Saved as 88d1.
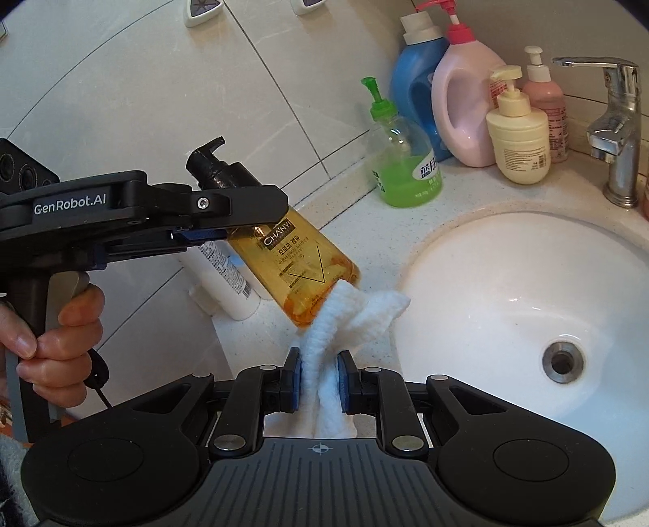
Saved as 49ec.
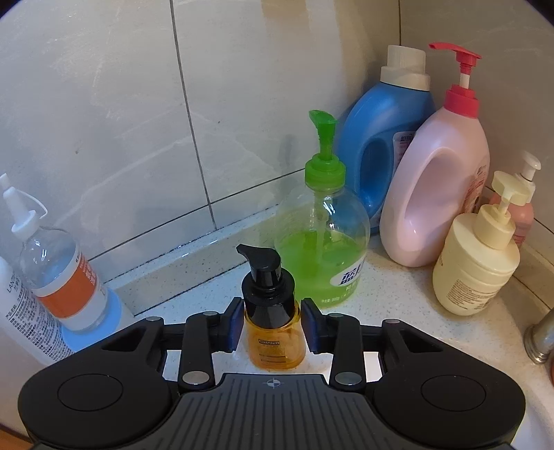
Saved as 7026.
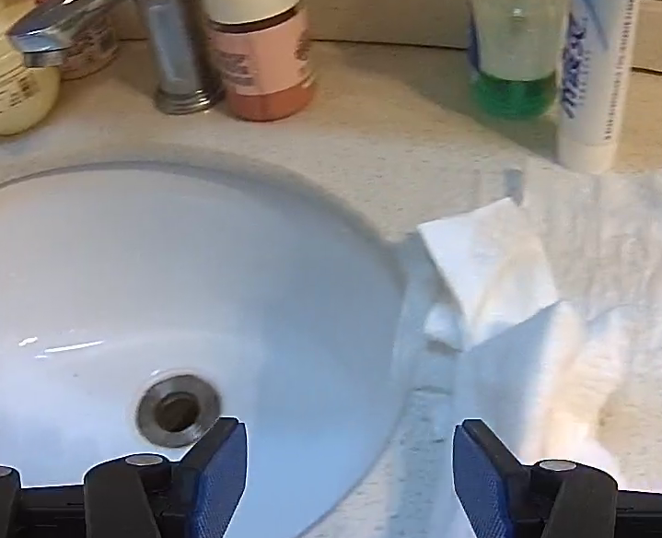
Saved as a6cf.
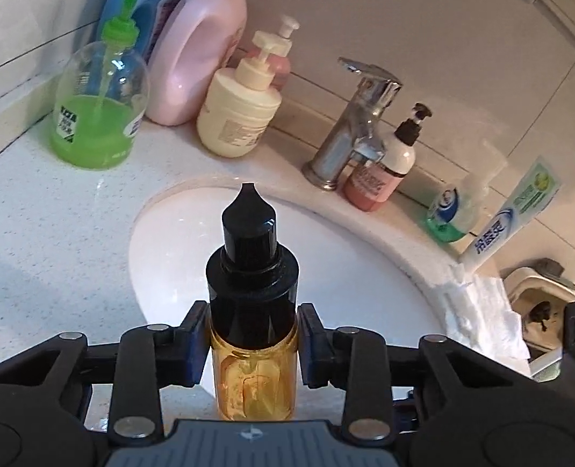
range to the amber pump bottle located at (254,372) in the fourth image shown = 14.3 centimeters.
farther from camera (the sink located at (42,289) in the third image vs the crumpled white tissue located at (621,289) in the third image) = The sink.
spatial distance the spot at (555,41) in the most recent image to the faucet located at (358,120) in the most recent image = 34.3 centimeters.
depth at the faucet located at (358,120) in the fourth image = 42.0 centimeters.
